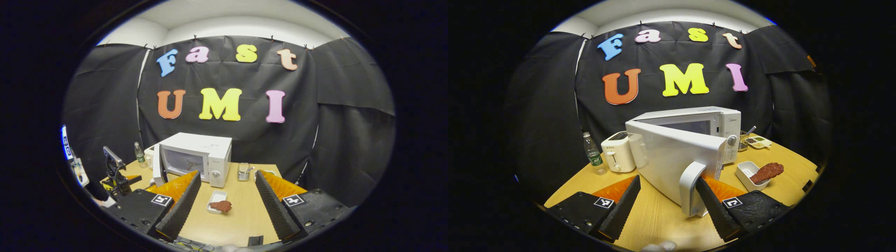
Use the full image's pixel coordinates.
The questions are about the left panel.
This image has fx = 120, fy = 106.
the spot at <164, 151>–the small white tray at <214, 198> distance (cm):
42.7
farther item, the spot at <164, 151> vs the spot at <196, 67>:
spot at <196, 67>
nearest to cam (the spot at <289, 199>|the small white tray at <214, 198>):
spot at <289, 199>
